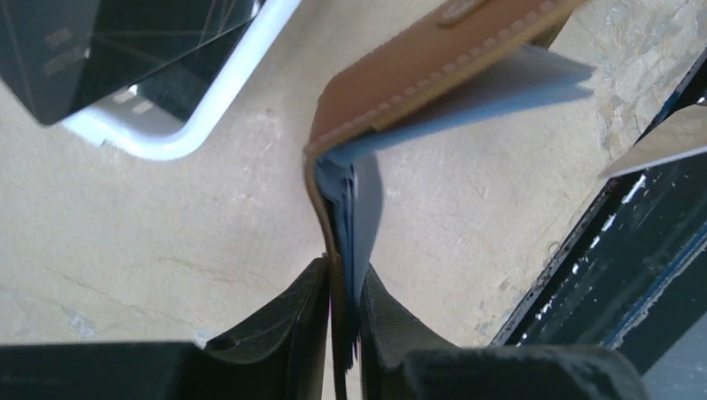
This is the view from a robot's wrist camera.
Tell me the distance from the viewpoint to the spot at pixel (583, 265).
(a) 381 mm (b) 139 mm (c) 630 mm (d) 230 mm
d
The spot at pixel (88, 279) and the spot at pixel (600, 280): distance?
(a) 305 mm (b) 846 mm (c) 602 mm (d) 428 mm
a
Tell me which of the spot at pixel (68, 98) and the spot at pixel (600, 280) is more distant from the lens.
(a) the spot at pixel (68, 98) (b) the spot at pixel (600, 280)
b
